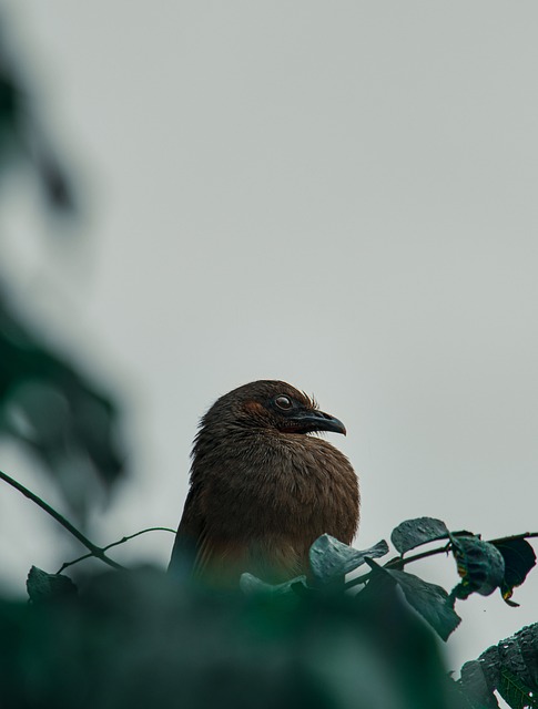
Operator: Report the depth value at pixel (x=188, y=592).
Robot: 27.5 centimetres
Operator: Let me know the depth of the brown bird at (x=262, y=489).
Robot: 61.3 centimetres
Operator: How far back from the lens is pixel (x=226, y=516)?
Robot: 61.1 centimetres
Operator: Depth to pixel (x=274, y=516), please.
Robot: 60.3 centimetres
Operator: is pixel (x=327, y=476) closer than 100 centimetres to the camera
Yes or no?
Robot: Yes
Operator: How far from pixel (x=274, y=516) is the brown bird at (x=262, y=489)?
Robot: 1.4 centimetres
